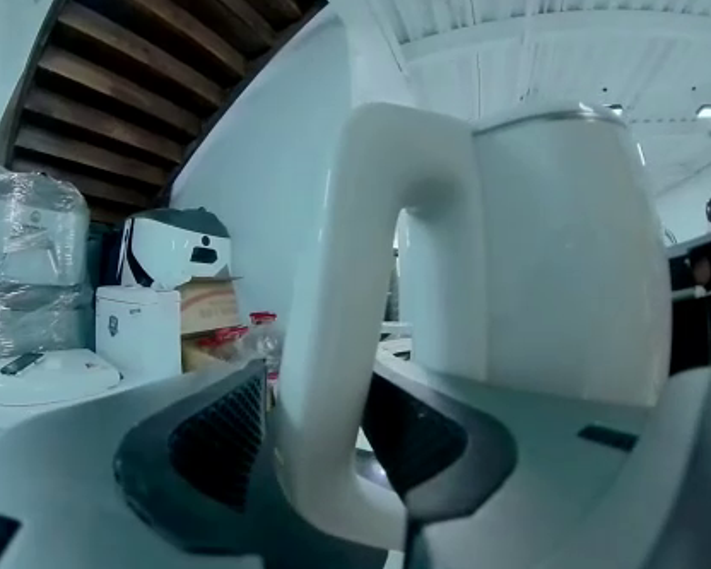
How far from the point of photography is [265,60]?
4.107 feet

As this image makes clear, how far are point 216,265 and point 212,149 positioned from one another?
1127 millimetres

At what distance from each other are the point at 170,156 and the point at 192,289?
137.2 centimetres

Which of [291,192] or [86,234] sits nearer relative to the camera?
[86,234]

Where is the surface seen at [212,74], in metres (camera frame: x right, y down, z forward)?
(-0.963, -1.427, 1.227)

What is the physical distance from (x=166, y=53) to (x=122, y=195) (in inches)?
51.25

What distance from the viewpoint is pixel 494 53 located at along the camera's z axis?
160.0 centimetres

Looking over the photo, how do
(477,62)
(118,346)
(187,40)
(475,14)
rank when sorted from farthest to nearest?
(477,62) → (475,14) → (187,40) → (118,346)

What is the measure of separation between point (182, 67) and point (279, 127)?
79.0 cm

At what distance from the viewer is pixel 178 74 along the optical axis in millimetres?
1036

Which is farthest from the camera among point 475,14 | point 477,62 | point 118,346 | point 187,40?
point 477,62

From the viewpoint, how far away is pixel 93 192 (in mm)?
1353

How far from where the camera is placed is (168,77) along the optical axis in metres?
1.004

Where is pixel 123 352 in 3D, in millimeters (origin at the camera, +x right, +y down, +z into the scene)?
(-784, 281, 699)

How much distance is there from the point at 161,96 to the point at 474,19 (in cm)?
244.7

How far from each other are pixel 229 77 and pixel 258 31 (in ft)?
1.300

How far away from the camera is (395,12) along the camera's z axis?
1267 mm

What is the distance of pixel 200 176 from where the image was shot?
1.739 meters

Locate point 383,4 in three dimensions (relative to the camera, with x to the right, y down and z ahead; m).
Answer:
(0.275, -1.857, 1.129)

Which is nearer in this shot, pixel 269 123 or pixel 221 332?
pixel 221 332

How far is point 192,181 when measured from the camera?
179.3 cm

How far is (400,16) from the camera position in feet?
4.266

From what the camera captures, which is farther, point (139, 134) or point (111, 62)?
point (139, 134)
